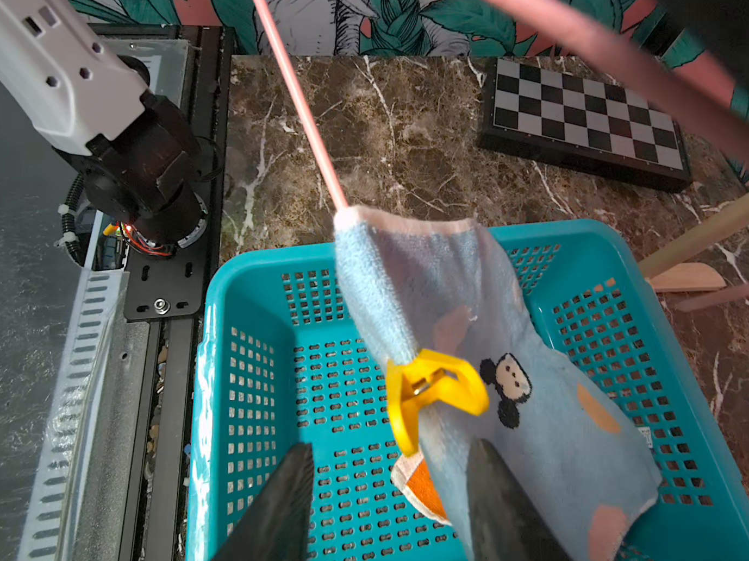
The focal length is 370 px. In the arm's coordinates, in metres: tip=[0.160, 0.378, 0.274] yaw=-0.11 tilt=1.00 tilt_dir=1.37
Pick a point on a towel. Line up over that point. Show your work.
Towel: pixel (545, 441)
Spot straight below the gripper: (344, 472)
Error right in the image ≈ 0.140 m
Error up in the image ≈ 0.018 m
Image right, in the arm's axes = (cos(yaw), sin(yaw)) = (cos(-0.11), sin(-0.11)) = (0.994, -0.110)
Image up, in the arm's axes = (-sin(yaw), cos(yaw)) = (0.110, 0.994)
Move = error right × image right + error up × image up = 0.140 × (0.994, -0.110) + 0.018 × (0.110, 0.994) = (0.141, 0.002) m
Target = tip + move = (0.160, 0.378) + (0.141, 0.002) = (0.301, 0.380) m
Distance to move = √(0.141² + 0.002²) = 0.141 m
Lined up before moving (within 0.02 m)? 0.141 ≥ 0.02, so no
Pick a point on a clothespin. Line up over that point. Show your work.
Clothespin: pixel (433, 385)
Spot straight below the gripper: (344, 472)
Error right in the image ≈ 0.016 m
Error up in the image ≈ 0.020 m
Image right, in the arm's axes = (cos(yaw), sin(yaw)) = (cos(-0.11), sin(-0.11)) = (0.994, -0.110)
Image up, in the arm's axes = (-sin(yaw), cos(yaw)) = (0.110, 0.994)
Move = error right × image right + error up × image up = 0.016 × (0.994, -0.110) + 0.020 × (0.110, 0.994) = (0.018, 0.018) m
Target = tip + move = (0.160, 0.378) + (0.018, 0.018) = (0.178, 0.396) m
Distance to move = √(0.018² + 0.018²) = 0.025 m
Lined up before moving (within 0.02 m)? 0.025 ≥ 0.02, so no
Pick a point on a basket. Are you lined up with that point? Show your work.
Basket: pixel (239, 278)
Spot straight below the gripper: (344, 472)
Error right in the image ≈ -0.089 m
Error up in the image ≈ 0.116 m
Image right, in the arm's axes = (cos(yaw), sin(yaw)) = (cos(-0.11), sin(-0.11)) = (0.994, -0.110)
Image up, in the arm's axes = (-sin(yaw), cos(yaw)) = (0.110, 0.994)
Move = error right × image right + error up × image up = -0.089 × (0.994, -0.110) + 0.116 × (0.110, 0.994) = (-0.076, 0.125) m
Target = tip + move = (0.160, 0.378) + (-0.076, 0.125) = (0.084, 0.503) m
Distance to move = √((-0.076)² + 0.125²) = 0.146 m
Lined up (within 0.02 m)? 0.146 ≥ 0.02, so no
